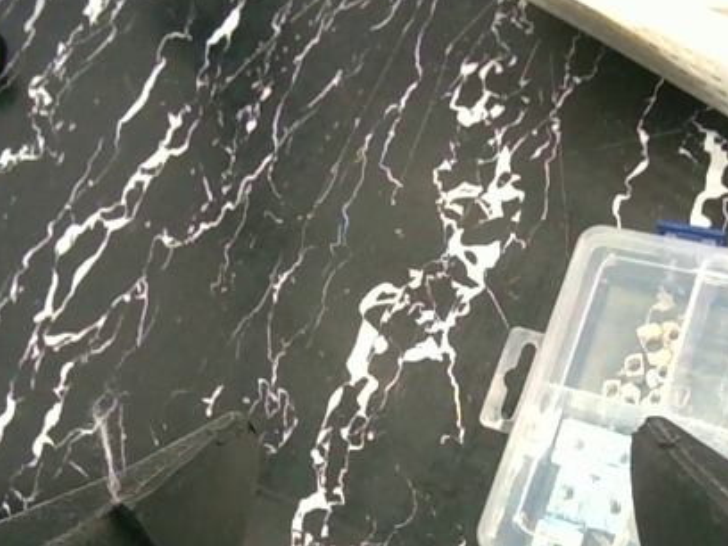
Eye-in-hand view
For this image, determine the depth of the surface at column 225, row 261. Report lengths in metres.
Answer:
0.432 m
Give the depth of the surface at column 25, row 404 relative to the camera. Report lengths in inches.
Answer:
17.8 in
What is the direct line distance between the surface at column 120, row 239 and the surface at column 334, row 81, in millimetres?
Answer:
153 mm
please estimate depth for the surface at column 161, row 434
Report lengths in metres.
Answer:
0.401 m
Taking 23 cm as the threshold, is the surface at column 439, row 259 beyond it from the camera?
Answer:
yes
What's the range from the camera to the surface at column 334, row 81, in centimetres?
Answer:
45.3 cm
